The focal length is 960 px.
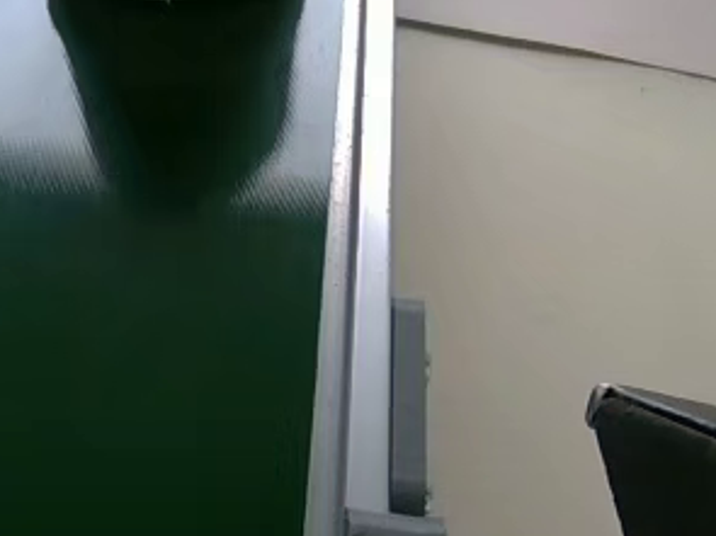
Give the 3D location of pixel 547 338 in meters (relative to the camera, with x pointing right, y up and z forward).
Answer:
(0.041, -0.016, 0.220)

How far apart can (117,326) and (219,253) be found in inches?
0.84

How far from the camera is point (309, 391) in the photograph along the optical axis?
13.9 centimetres

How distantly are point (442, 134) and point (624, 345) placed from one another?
0.254ft

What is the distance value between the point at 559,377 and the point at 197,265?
0.307ft

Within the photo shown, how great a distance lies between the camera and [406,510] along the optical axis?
0.420ft

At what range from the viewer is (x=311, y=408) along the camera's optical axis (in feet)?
0.449

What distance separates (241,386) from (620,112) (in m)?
0.175

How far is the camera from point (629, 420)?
0.336 feet

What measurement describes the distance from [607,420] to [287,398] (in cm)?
4.7

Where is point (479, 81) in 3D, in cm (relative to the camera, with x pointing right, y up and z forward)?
(3.3, 5.1, 28.2)

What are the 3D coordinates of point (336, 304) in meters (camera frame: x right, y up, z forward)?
(-0.004, -0.006, 0.149)

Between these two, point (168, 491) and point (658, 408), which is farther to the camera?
point (168, 491)

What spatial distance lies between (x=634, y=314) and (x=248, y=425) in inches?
4.74

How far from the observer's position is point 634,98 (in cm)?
28.4

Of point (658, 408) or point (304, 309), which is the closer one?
point (658, 408)

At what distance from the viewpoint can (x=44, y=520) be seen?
0.397ft

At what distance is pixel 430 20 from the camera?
0.297 meters

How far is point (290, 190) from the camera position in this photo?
16.4 cm

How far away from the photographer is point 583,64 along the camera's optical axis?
292mm
